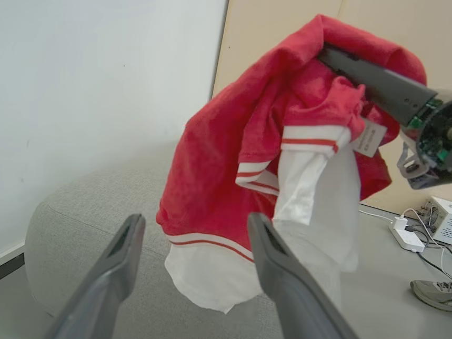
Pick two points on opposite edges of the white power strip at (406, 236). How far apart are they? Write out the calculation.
Real span: about 17.5 cm
Endpoints: (394, 218), (416, 251)
Span in pixels = sqrt((416 - 394)^2 + (251 - 218)^2) = 40 px
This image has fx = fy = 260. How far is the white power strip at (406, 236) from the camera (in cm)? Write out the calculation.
Distance from the camera = focal length * real span / span in pixels = 260 * 17.5 / 40 = 113.8 cm
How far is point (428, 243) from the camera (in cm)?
111.2
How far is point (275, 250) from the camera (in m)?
0.085
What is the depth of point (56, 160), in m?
0.718
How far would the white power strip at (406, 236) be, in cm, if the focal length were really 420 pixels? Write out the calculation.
Distance from the camera = focal length * real span / span in pixels = 420 * 17.5 / 40 = 183.8 cm
